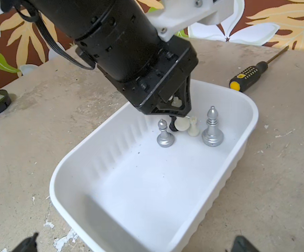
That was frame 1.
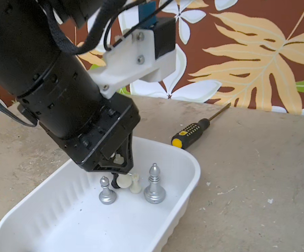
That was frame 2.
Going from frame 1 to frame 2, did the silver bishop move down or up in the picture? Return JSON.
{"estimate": "down"}
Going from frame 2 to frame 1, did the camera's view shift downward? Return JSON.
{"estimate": "yes"}
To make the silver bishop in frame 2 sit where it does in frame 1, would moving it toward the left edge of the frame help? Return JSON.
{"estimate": "no"}
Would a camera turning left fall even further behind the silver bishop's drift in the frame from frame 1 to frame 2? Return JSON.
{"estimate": "no"}
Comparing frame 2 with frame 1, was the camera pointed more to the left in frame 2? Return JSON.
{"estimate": "no"}
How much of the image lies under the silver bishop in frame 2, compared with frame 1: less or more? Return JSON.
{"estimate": "less"}
